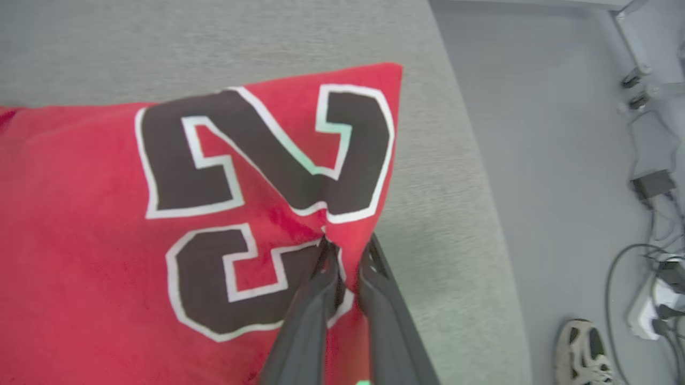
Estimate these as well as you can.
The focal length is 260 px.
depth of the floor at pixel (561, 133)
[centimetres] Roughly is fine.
64 cm

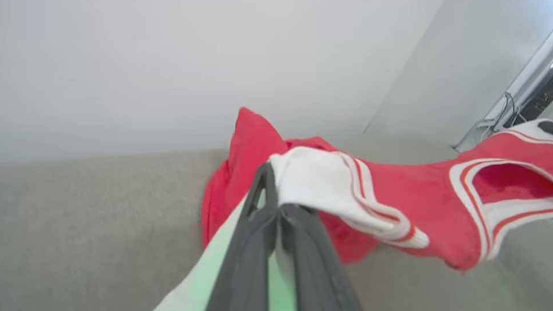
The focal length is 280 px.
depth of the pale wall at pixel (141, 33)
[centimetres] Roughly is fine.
38 cm

